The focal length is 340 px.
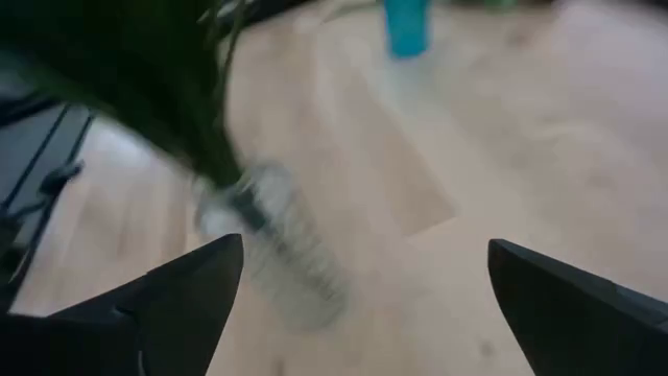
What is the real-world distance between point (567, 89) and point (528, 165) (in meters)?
0.107

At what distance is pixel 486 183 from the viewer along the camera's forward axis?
0.274 m

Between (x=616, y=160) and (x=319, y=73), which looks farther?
(x=319, y=73)

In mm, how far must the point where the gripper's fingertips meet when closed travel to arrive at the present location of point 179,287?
59

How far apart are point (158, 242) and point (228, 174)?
234mm

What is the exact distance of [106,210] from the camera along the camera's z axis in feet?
1.272

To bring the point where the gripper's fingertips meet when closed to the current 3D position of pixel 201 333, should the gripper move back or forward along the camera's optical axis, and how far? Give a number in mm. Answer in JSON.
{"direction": "back", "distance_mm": 29}

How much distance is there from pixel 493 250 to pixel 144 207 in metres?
0.376

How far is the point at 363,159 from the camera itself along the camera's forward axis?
0.329 m

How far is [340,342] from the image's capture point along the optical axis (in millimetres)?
223

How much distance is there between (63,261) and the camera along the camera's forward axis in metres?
0.351

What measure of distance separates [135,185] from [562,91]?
474mm

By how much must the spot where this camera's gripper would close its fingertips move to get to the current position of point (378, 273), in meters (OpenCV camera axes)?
(0.020, 0.043, 0.139)

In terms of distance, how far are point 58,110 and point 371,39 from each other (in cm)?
60.4

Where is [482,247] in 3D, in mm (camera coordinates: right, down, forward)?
(105, 41, 240)

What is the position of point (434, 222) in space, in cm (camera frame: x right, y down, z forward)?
(7.7, 2.6, 26.3)

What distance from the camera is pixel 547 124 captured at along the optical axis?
29.6 cm

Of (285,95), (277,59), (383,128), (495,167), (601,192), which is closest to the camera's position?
(601,192)

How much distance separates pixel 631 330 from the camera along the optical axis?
6.0 centimetres

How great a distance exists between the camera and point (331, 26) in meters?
0.550

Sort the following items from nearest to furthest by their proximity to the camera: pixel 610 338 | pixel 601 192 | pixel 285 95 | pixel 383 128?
pixel 610 338 → pixel 601 192 → pixel 383 128 → pixel 285 95

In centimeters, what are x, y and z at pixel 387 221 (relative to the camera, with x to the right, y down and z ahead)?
(4.2, 2.6, 27.5)

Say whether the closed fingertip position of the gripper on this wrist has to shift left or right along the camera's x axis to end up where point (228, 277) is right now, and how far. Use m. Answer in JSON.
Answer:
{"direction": "left", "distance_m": 0.040}

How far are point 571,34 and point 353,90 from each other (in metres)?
0.247

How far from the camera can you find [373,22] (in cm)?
52.0

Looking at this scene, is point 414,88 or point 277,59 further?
point 277,59
